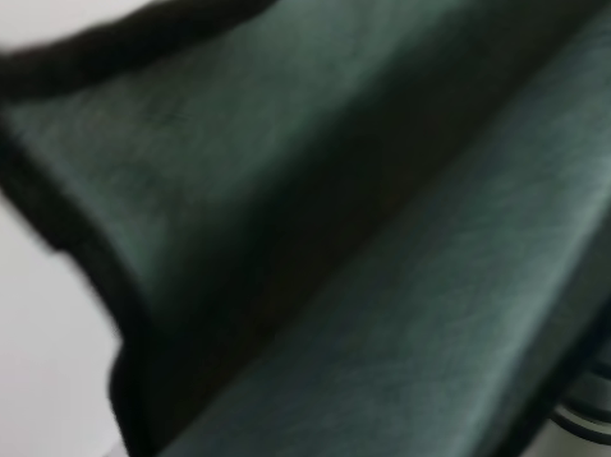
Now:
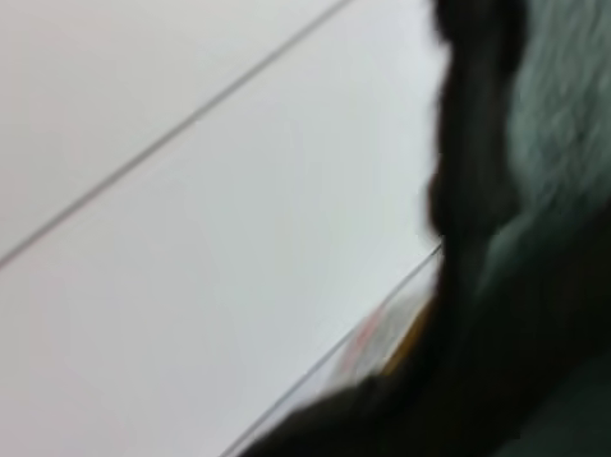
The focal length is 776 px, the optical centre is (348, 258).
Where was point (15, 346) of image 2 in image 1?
[16, 243]
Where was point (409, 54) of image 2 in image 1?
out of view
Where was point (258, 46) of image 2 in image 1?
out of view
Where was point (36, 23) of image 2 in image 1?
out of view
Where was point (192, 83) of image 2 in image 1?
out of view
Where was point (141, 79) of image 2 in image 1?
out of view
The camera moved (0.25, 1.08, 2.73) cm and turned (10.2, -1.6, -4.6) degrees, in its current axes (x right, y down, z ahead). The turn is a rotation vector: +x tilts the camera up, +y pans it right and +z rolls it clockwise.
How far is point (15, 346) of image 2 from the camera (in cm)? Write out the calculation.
Same point in image 1: (16, 243)
Lens distortion: small
Without the rotation = (16, 243) rotated by (-10.2, 1.6, 4.6) degrees = (35, 356)
Disparity in x = 35 - 15 = 20 px
Pixels from centre = 35 - 348 = -313 px
Depth = (focal length * move right - pixels from centre * move ahead) / disparity = (776 * 0.25 - (-313) * 2.73) / 20 = (194 - (-854.49)) / 20 = 1048.49 / 20 = 52.4 cm
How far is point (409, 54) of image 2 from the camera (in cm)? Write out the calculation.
Same point in image 1: out of view, so can't triangulate
Estimated depth ≈ 62.0 cm
